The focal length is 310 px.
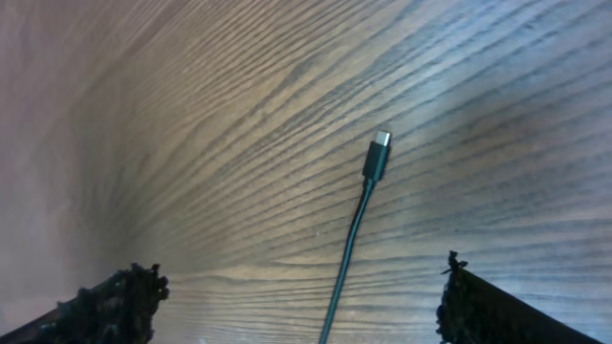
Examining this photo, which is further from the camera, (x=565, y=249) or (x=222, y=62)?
(x=222, y=62)

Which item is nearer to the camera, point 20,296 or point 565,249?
point 565,249

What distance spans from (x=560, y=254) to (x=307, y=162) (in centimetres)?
13.8

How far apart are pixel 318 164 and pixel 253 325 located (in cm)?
15.3

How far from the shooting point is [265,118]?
213 millimetres

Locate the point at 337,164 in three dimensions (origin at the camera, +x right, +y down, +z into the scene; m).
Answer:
(0.021, -0.004, 0.192)

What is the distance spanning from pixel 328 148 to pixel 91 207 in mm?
318

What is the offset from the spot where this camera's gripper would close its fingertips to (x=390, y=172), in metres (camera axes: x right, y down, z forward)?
(0.050, -0.034, 0.081)

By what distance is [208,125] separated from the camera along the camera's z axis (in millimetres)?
240

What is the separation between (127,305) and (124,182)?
27.4 centimetres

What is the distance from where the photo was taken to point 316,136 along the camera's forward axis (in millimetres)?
195

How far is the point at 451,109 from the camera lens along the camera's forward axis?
0.154m

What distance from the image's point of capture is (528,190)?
0.144 metres

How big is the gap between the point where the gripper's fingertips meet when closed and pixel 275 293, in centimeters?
15.6

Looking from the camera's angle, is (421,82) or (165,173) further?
(165,173)

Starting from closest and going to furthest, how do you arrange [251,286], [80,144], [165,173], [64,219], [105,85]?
[251,286], [165,173], [105,85], [80,144], [64,219]

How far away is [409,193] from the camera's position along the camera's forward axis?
0.172 m

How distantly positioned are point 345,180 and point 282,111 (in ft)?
0.202

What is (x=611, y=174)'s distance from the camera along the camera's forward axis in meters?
0.129

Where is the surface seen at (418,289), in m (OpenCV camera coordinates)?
(0.067, 0.069, 0.180)

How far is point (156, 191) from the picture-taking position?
0.290 m

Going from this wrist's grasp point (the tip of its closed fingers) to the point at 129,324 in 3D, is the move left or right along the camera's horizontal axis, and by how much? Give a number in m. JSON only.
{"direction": "left", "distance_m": 0.046}

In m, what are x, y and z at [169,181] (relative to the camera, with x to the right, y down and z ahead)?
(-0.120, 0.009, 0.277)

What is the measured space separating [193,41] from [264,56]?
0.223 feet

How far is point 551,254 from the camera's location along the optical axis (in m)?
0.144

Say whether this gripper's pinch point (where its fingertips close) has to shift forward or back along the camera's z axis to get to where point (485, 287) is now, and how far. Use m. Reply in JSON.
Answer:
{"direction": "back", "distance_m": 0.018}

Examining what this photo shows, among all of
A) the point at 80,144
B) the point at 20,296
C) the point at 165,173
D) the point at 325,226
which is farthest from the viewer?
the point at 20,296
